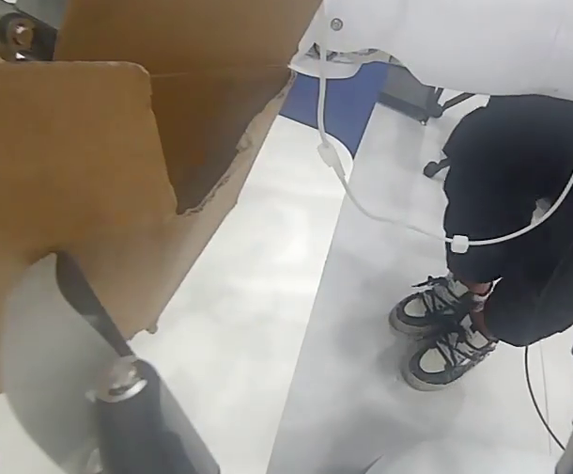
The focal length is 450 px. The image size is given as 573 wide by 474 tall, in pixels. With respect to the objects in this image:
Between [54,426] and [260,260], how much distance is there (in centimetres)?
34.6

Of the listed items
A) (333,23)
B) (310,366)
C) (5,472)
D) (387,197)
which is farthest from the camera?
(387,197)

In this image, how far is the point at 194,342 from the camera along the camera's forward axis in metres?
0.365

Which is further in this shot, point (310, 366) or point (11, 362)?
point (310, 366)

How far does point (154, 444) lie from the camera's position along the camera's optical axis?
0.074 m

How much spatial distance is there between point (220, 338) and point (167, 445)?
0.301 meters

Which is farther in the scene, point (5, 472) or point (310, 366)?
point (310, 366)

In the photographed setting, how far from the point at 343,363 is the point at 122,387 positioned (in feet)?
3.750

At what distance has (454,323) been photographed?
1.151 meters

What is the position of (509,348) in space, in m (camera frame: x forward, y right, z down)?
(1.247, 0.666, 0.336)

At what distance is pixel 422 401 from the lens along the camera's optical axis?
1.120 metres

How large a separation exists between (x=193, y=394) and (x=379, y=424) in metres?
0.864

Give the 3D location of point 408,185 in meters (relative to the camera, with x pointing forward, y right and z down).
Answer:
(1.675, 0.459, -0.197)

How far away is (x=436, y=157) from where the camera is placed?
5.993 ft

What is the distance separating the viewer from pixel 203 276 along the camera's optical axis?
1.334 ft

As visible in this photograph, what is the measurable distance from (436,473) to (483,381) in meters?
0.608

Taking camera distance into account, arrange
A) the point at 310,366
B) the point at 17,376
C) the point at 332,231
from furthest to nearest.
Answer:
the point at 310,366 → the point at 332,231 → the point at 17,376

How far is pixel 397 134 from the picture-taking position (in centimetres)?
189.2

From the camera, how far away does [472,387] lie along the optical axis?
3.794 feet

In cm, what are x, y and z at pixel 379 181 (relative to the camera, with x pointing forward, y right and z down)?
(166.4, 34.3, -20.7)

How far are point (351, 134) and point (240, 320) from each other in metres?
0.327

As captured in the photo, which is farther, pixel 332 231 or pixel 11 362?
pixel 332 231

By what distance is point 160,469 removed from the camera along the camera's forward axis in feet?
0.233
